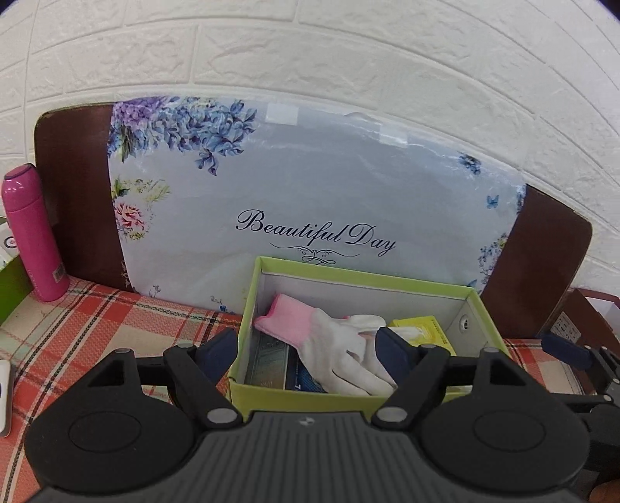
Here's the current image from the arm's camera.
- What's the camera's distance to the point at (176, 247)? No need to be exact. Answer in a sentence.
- The point at (176, 247) has a depth from the camera of 32 cm.
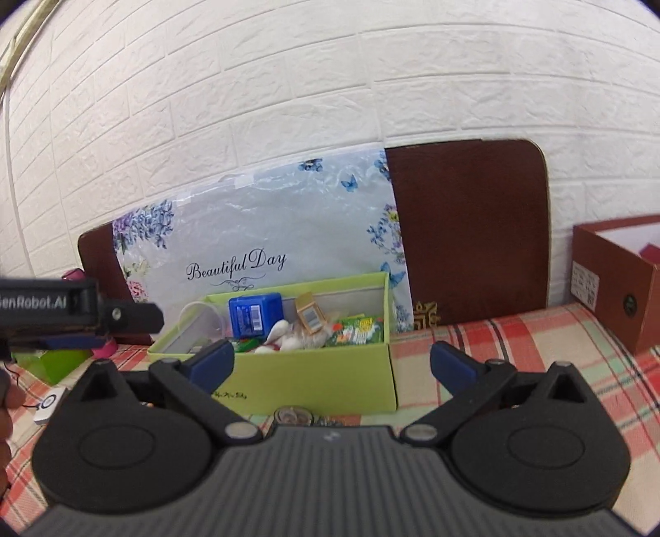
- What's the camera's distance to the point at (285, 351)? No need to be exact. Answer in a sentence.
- The point at (285, 351) has a depth from the camera of 27 cm.
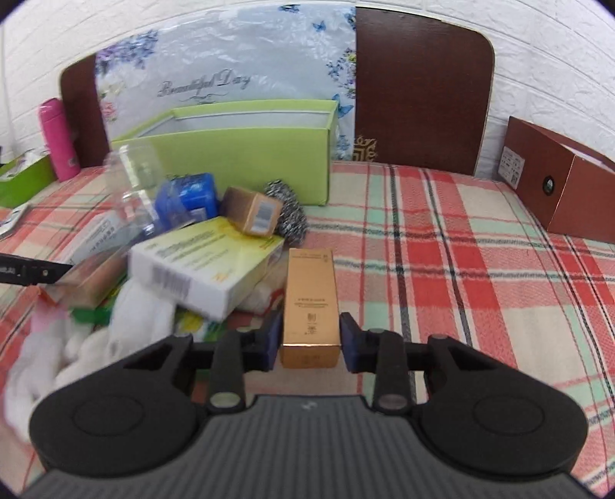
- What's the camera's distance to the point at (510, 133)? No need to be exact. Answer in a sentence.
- The point at (510, 133) has a depth from the camera of 35 cm.
